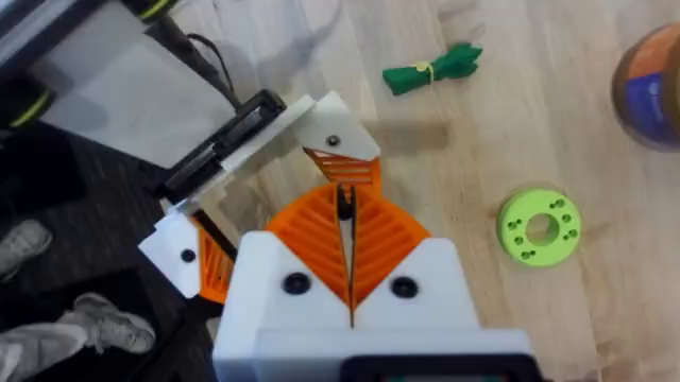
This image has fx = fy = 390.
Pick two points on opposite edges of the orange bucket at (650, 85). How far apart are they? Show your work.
Actual span ≈ 11.9 cm
Edge pixels: (645, 35), (645, 144)
Apparent span = 144 - 35 = 109 px
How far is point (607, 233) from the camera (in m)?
0.453
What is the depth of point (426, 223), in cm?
45.1
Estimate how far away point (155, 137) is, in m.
0.215
